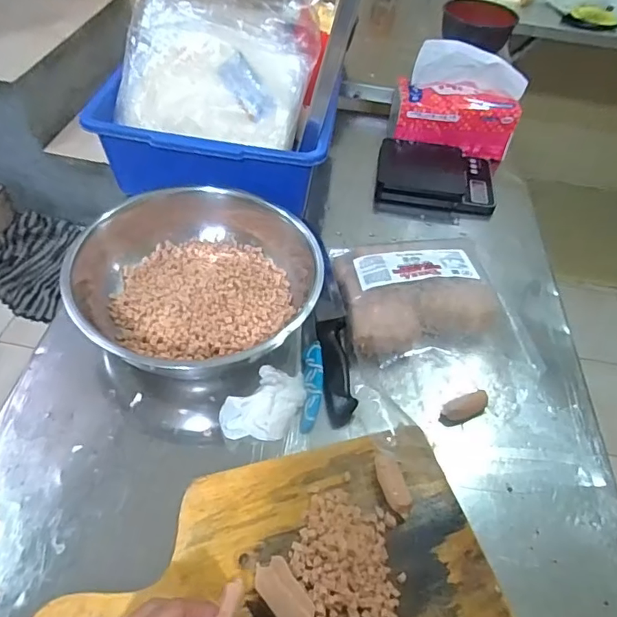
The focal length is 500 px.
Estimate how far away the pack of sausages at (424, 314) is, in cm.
57.6
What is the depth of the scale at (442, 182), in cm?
76.9
